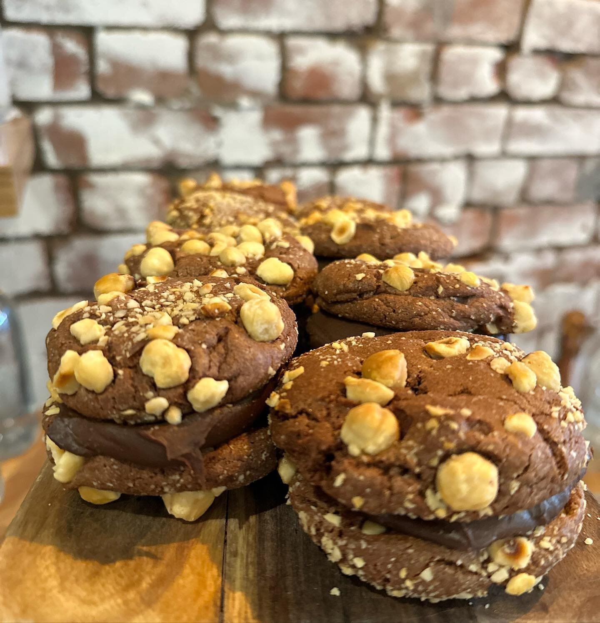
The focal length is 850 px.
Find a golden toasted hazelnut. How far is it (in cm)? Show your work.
Position in the image: (467, 481)
Endpoints: (436, 478), (497, 485)
Span in pixels = sqrt((497 - 436)^2 + (485 - 478)^2) = 61 px
Physical span: about 1.4 cm
Distance = focal length * physical span / span in pixels = 850 * 1.4 / 61 = 19.5 cm
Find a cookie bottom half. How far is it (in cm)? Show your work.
Position in the image: (428, 558)
Endpoints: (304, 531), (556, 563)
Span in pixels = sqrt((556 - 304)^2 + (563 - 531)^2) = 254 px
Physical span: about 6.2 cm
Distance = focal length * physical span / span in pixels = 850 * 6.2 / 254 = 20.7 cm
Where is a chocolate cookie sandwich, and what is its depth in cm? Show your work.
Position in the image: (433, 460)
Endpoints: (271, 410), (582, 508)
Span in pixels = sqrt((582 - 271)^2 + (508 - 410)^2) = 326 px
Physical span: about 7.9 cm
Distance = focal length * physical span / span in pixels = 850 * 7.9 / 326 = 20.6 cm
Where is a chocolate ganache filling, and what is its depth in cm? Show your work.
Position in the image: (156, 436)
Endpoints: (50, 438), (253, 423)
Span in pixels = sqrt((253 - 50)^2 + (438 - 423)^2) = 204 px
Physical span: about 5.2 cm
Distance = focal length * physical span / span in pixels = 850 * 5.2 / 204 = 21.7 cm
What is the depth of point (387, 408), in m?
0.205
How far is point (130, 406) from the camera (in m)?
0.210
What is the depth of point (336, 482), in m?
0.200
